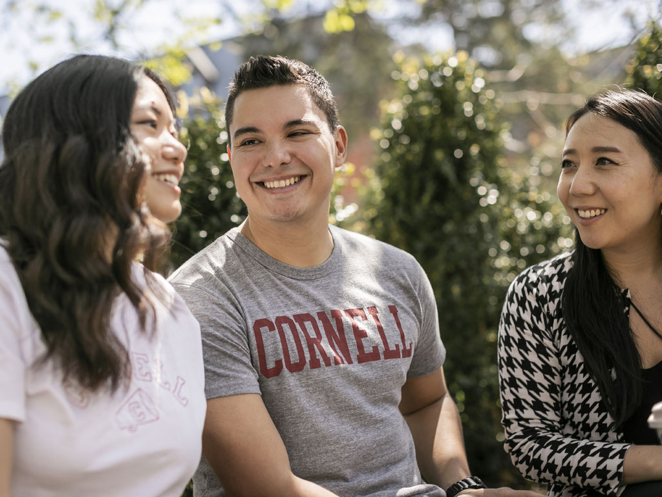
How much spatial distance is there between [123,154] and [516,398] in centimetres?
176

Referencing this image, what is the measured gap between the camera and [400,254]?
278cm

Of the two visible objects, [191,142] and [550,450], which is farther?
[191,142]

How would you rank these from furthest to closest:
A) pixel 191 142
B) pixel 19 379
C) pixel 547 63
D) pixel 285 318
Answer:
1. pixel 547 63
2. pixel 191 142
3. pixel 285 318
4. pixel 19 379

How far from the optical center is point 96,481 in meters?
1.51

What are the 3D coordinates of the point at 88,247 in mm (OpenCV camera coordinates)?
(-572, -2, 1540)

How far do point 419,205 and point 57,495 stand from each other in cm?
317

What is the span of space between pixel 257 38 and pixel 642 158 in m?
12.1

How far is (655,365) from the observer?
243 cm

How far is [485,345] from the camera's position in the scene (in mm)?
4227

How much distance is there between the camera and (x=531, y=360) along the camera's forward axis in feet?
8.39

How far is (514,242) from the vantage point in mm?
4352

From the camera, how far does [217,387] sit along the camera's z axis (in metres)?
2.07

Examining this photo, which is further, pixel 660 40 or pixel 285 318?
pixel 660 40

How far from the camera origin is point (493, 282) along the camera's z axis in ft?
13.8

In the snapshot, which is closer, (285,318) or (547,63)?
(285,318)

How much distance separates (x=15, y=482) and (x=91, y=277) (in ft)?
1.60

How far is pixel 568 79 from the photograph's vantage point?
40.5 feet

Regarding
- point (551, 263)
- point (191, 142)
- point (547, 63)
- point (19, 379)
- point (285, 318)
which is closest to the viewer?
point (19, 379)

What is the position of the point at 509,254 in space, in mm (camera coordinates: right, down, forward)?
(1196, 41, 4379)

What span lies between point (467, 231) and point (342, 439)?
2.32 m

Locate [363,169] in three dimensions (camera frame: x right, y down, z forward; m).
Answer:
(0.22, -0.53, 4.38)

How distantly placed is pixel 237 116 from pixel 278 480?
132 cm
